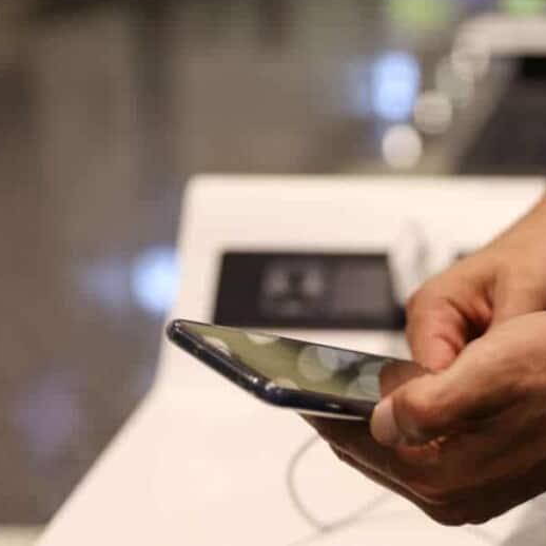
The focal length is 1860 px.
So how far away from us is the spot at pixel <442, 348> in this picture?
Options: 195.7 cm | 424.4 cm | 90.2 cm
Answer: 90.2 cm
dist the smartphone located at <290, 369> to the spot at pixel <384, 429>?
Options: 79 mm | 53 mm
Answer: 53 mm
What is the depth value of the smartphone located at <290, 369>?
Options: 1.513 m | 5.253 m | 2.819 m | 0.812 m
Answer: 0.812 m
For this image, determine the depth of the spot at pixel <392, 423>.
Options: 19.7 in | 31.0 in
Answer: 31.0 in
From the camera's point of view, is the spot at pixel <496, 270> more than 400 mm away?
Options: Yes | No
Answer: Yes
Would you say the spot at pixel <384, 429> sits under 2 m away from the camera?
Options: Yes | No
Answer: Yes
